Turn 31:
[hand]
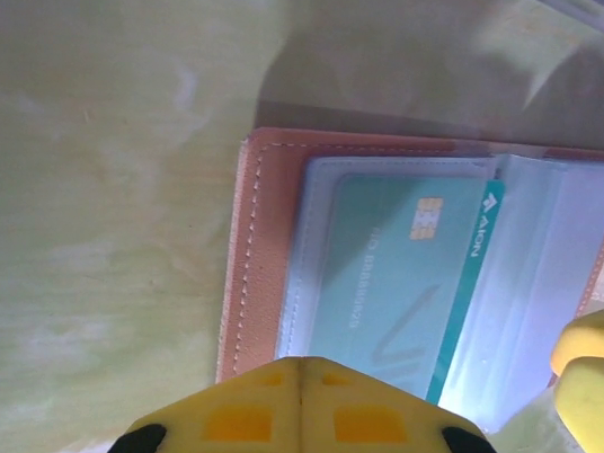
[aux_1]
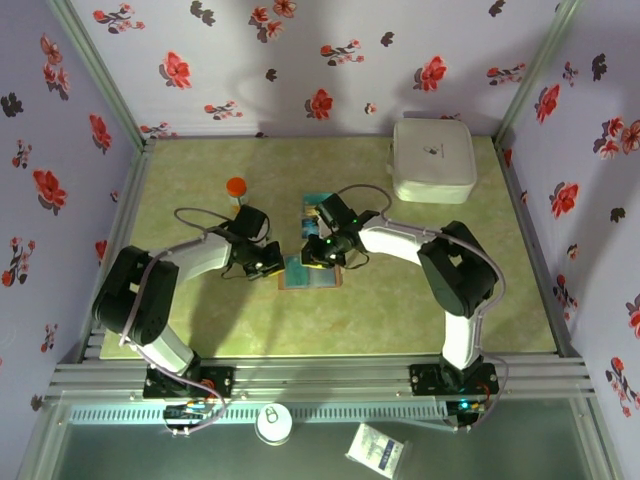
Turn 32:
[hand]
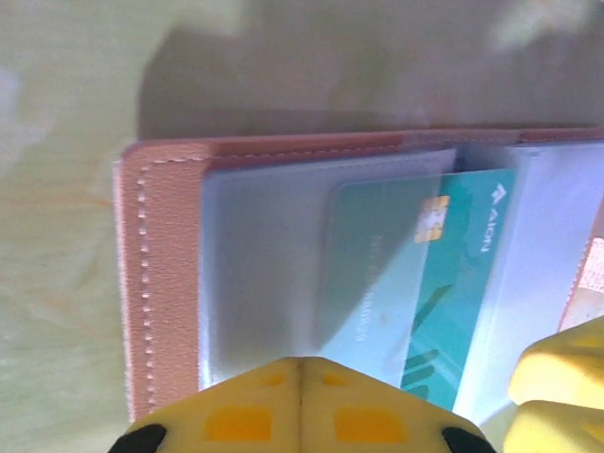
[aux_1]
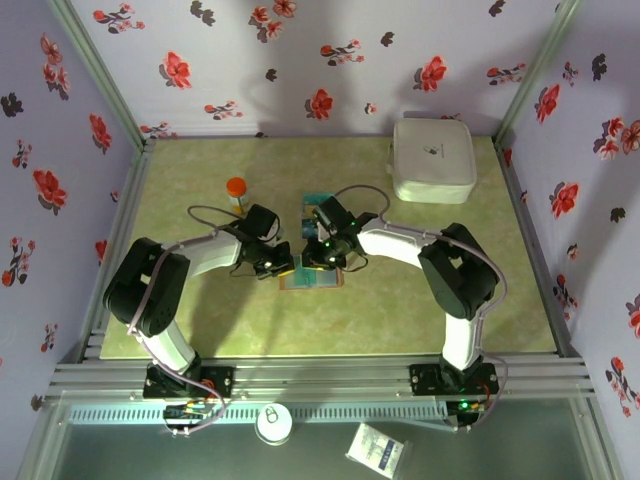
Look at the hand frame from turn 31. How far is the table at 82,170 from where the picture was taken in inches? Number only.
3.0
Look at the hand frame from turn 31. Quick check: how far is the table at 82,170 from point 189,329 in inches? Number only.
1.7
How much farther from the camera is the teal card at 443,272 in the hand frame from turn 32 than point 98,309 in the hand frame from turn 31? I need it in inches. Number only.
1.1
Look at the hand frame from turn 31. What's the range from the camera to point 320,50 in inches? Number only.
3.6
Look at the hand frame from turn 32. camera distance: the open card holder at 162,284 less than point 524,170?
yep
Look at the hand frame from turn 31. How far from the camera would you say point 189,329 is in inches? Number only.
3.9
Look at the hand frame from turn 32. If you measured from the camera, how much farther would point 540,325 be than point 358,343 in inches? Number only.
2.0
